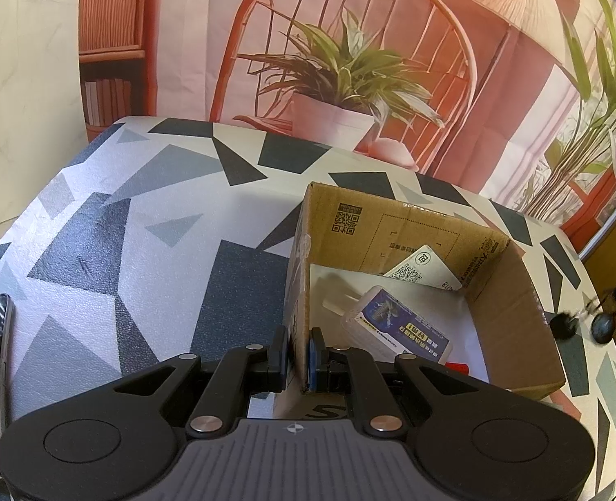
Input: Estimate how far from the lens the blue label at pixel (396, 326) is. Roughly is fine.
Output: 20 centimetres
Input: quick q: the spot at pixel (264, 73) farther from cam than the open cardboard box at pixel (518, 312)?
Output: yes
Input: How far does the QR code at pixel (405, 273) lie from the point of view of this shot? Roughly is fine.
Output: 28 centimetres
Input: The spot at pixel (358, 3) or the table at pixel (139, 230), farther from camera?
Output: the spot at pixel (358, 3)
